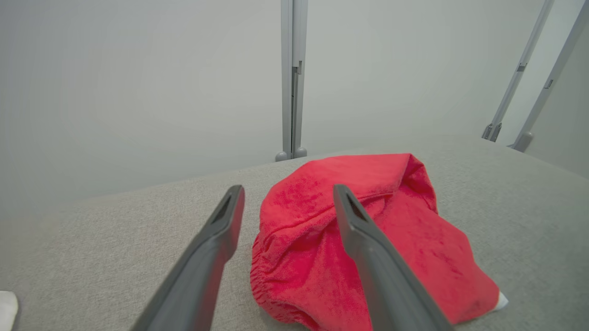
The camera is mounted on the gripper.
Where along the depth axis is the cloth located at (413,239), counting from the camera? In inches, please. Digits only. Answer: 7.6
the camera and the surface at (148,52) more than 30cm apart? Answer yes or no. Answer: yes
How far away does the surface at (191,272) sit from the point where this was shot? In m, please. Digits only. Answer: 0.063
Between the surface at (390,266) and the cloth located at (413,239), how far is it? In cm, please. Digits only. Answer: 15.4
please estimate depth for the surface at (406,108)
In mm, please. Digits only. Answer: 820
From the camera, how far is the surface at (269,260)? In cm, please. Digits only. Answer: 15.2
